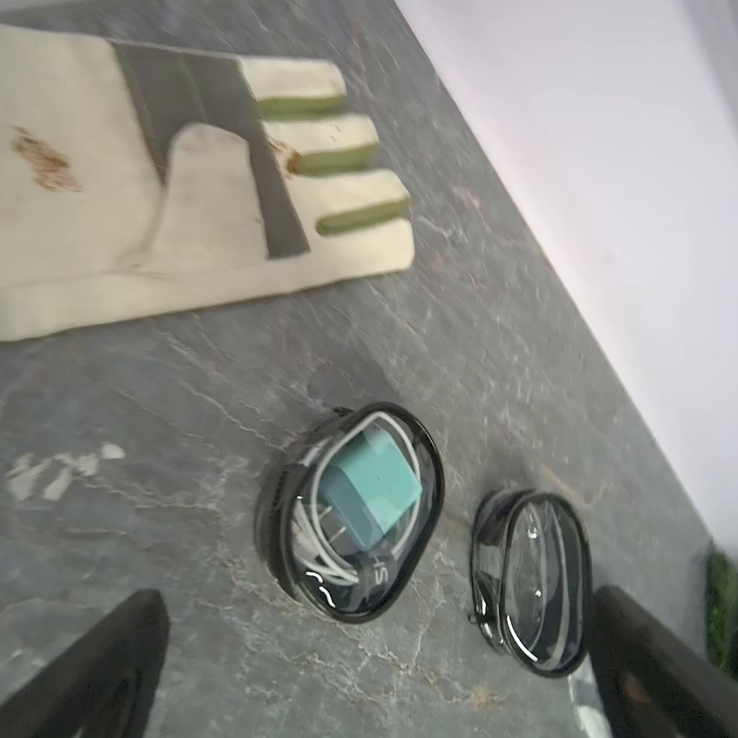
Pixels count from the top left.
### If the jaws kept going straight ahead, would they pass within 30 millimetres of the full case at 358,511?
no

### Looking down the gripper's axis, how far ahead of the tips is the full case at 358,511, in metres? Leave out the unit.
0.092

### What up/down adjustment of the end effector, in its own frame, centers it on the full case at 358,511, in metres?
down: 0.059

